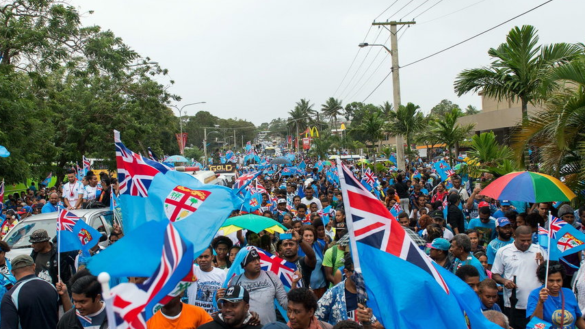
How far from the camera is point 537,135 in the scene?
1134 centimetres

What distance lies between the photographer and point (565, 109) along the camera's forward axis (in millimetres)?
10212

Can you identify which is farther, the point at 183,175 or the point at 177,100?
the point at 177,100

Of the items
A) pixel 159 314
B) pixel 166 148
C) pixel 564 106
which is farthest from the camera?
pixel 166 148

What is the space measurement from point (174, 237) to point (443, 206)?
35.5 feet

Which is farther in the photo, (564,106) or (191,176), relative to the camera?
(564,106)

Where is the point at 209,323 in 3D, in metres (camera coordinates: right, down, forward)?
(-0.61, 1.18, 4.44)

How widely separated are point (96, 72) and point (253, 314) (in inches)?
1047

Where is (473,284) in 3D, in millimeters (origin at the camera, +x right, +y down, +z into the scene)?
(1673, 1113, 5600)

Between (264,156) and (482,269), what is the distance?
48.1 m

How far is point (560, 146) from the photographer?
10.3 m

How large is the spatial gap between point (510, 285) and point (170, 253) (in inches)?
190

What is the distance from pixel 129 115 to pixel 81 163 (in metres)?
3.05

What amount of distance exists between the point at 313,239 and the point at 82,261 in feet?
10.9

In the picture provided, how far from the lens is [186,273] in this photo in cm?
308

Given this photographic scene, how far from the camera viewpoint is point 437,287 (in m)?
3.79

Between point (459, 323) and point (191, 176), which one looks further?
point (191, 176)

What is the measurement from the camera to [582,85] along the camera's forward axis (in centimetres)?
1009

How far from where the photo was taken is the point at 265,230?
9078mm

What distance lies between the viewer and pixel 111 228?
1138cm

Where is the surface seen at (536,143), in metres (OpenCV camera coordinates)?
(4.60, -0.38, 11.61)

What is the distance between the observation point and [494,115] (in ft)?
106

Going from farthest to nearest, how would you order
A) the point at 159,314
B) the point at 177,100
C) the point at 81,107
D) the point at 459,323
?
1. the point at 177,100
2. the point at 81,107
3. the point at 159,314
4. the point at 459,323
